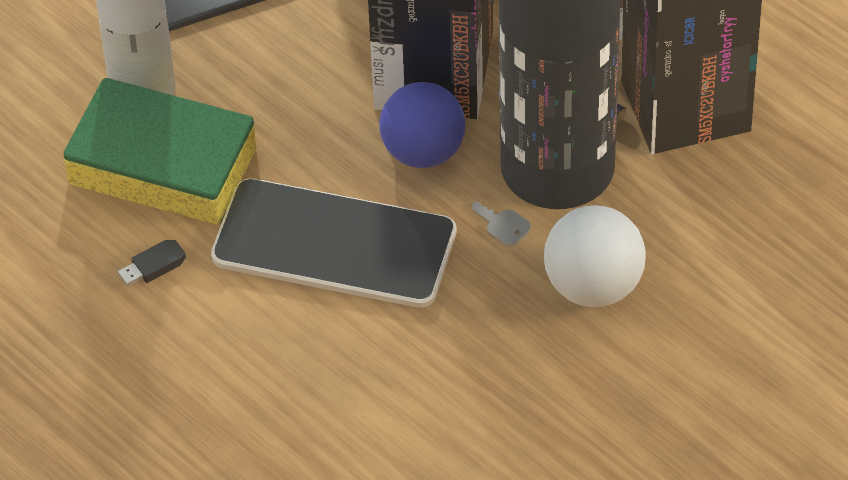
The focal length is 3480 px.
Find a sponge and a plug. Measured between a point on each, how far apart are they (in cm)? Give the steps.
Sponge: pixel (160, 150), depth ≈ 228.2 cm
Plug: pixel (153, 262), depth ≈ 225.7 cm
Difference in the image plane ≈ 7.3 cm
Depth difference = 228.2 - 225.7 = 2.5 cm
Total distance = √(difference in the image plane² + depth difference²) = √(7.3² + 2.5²) = 7.7 cm
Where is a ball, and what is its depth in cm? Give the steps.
Pixel: (422, 124)
Edges: (379, 125), (464, 125)
Span in the image = 464 - 379 = 85 px
Real span ≈ 5.6 cm
Distance = focal length × real span / span in the image = 3480 × 5.6 / 85 = 229.3 cm
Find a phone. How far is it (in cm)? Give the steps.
Pixel: (334, 242)
Edges: (223, 220), (446, 264)
Span in the image = √((446 - 223)² + (264 - 220)²) = 227 px
Real span ≈ 15.1 cm
Distance = focal length × real span / span in the image = 3480 × 15.1 / 227 = 231.5 cm
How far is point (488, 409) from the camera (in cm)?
219.2
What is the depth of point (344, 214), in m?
2.278
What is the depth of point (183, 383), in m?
2.210
